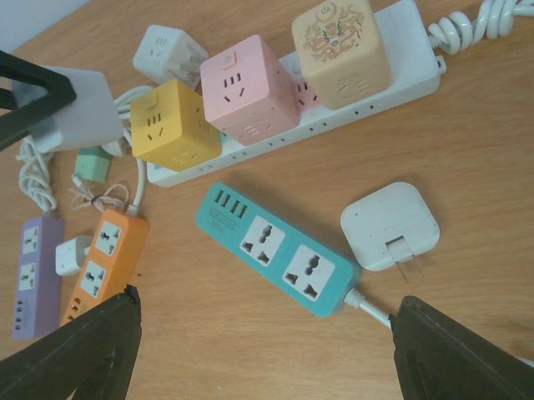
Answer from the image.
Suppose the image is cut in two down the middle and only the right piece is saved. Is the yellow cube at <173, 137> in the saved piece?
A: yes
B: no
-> B: no
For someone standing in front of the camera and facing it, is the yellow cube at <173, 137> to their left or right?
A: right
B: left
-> A: right
